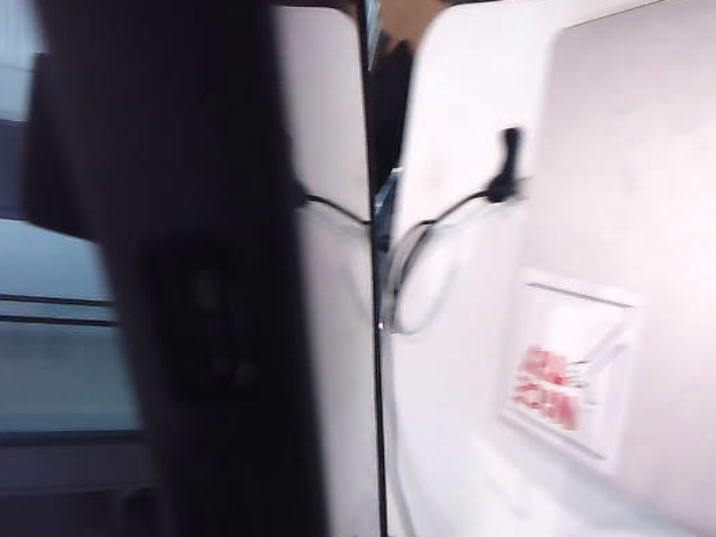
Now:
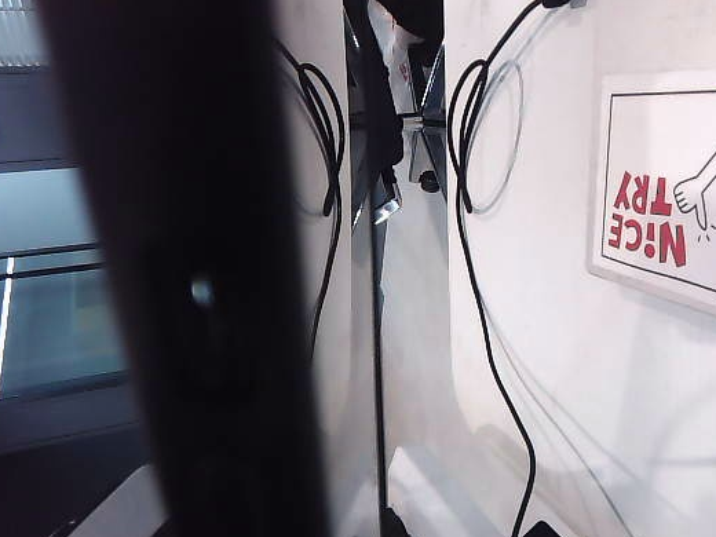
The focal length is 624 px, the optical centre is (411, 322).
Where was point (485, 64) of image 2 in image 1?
[430, 224]
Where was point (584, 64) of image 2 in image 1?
[510, 248]
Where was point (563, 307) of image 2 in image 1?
[468, 444]
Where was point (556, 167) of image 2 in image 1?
[478, 323]
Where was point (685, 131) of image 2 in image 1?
[581, 324]
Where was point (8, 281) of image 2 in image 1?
out of view
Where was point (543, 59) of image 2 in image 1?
[478, 234]
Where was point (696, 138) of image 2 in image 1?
[589, 332]
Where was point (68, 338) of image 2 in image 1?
out of view
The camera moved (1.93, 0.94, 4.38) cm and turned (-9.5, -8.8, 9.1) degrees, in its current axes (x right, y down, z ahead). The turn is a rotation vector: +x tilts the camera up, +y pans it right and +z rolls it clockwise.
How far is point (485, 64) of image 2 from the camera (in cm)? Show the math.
Same point in image 1: (430, 224)
Lens distortion: small
Corrected for the turn = (430, 224) rotated by (9.5, 8.8, -9.1) degrees = (504, 102)
Shift in y = 102 - 64 = 38 px
Pixels from centre = 102 - 322 = -220 px
Depth = (focal length * move down - pixels from centre * move ahead) / shift = (624 * 0.94 - (-220) * 4.38) / 38 = (586.56 - (-963.6)) / 38 = 1550.16 / 38 = 40.8 cm
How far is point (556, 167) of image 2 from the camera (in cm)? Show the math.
Same point in image 1: (478, 323)
Lens distortion: small
Corrected for the turn = (478, 323) rotated by (9.5, 8.8, -9.1) degrees = (570, 198)
Shift in y = 198 - 167 = 31 px
Pixels from centre = 198 - 322 = -124 px
Depth = (focal length * move down - pixels from centre * move ahead) / shift = (624 * 0.94 - (-124) * 4.38) / 31 = (586.56 - (-543.12)) / 31 = 1129.68 / 31 = 36.4 cm
